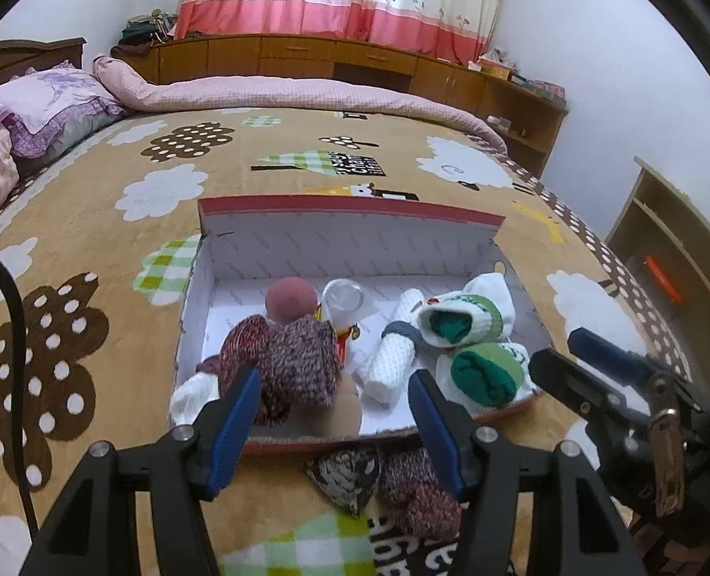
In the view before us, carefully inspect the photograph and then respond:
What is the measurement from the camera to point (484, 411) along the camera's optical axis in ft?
0.562

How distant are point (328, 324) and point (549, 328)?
0.916 feet

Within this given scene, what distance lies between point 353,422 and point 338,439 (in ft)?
0.084

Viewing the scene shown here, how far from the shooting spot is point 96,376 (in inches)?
6.70

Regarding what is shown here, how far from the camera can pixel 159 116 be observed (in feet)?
2.373

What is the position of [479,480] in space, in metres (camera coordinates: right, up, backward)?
(0.033, -0.049, -0.061)

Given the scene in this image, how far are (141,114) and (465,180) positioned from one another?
1.096m

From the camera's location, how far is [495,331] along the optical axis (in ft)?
0.693

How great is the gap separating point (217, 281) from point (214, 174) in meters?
0.276

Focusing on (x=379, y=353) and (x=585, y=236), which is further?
(x=585, y=236)

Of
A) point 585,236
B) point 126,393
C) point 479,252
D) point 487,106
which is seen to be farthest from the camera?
point 487,106

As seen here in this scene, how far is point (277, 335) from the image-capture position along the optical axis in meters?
0.159

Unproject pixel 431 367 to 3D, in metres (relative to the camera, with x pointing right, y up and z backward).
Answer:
(0.063, -0.065, -0.238)

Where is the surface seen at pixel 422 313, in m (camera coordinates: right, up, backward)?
(0.053, -0.020, -0.233)

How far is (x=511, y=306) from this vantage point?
249 millimetres

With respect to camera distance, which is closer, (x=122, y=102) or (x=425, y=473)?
(x=425, y=473)

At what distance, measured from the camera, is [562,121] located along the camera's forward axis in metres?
1.422

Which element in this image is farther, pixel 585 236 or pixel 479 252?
pixel 585 236

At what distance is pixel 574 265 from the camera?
0.427 m

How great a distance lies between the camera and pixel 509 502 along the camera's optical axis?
50 millimetres

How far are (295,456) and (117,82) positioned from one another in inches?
49.18

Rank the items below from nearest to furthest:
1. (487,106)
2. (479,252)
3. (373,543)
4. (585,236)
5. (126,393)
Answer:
(373,543) < (126,393) < (479,252) < (585,236) < (487,106)

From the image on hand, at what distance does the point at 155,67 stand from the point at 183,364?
245.3 cm
